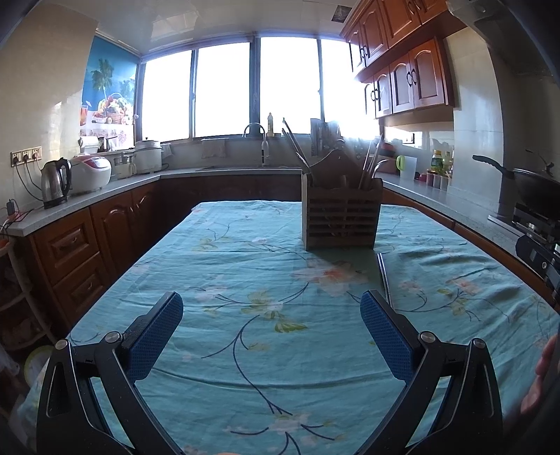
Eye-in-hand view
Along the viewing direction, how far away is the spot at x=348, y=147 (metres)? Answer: 1.630 m
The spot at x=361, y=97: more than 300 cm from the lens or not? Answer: nope
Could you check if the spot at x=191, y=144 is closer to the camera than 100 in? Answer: yep
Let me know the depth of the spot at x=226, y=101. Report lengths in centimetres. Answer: 185.5 cm
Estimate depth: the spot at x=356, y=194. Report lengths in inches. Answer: 13.9 in
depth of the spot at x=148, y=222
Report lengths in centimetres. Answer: 127.8 cm
